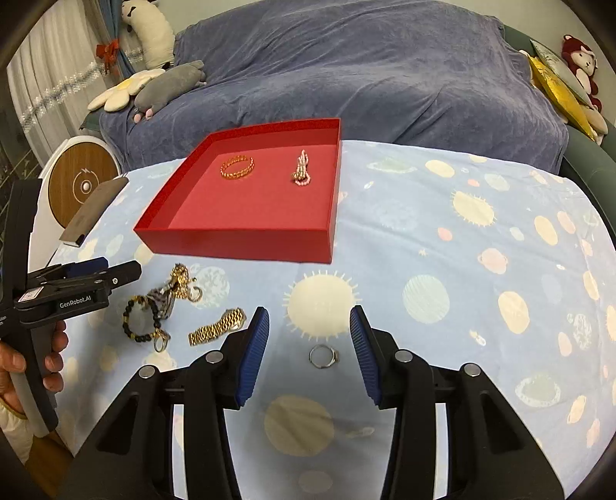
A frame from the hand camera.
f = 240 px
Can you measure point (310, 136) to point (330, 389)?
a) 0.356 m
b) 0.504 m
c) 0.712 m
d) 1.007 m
a
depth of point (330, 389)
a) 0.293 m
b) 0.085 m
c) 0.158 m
c
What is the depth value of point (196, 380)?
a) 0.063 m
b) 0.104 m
a
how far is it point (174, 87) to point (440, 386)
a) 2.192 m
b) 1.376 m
b
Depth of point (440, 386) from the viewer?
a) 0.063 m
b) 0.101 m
a
